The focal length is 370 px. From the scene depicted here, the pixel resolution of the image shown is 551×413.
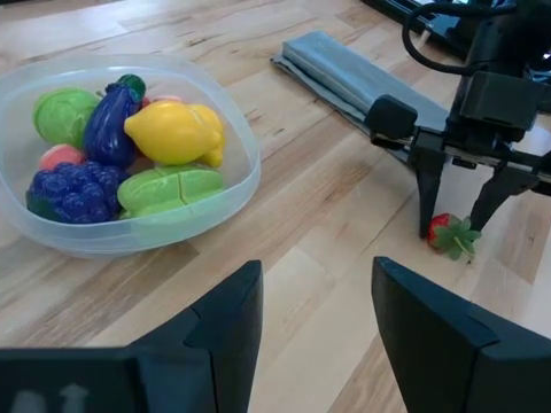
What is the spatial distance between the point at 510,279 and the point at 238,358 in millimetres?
331

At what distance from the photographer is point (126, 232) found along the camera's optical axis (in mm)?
215

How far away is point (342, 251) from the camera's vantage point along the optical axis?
0.981 ft

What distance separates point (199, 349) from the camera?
0.058 m

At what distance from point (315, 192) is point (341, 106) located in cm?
13.5

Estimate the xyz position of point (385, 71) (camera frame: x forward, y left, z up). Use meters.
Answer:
(0.473, -0.140, 0.172)

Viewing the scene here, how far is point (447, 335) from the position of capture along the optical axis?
0.064 meters

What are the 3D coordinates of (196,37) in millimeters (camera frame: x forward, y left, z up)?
(449, 94, 204)

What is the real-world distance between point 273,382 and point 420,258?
165 millimetres

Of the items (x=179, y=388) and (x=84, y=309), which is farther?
(x=84, y=309)

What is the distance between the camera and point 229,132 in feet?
0.988

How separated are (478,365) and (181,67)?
12.91 inches

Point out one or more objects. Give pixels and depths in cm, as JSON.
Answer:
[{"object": "dark purple aubergine", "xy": [110, 122], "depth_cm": 25.0}, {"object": "yellow lemon", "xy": [177, 130], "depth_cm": 25.0}]

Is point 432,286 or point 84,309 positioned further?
point 84,309

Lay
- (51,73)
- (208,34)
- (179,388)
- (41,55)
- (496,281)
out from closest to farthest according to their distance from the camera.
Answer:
(179,388) < (51,73) < (496,281) < (41,55) < (208,34)

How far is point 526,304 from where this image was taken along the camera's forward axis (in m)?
0.309

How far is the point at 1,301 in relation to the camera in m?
0.218

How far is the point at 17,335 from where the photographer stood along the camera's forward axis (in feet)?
0.684
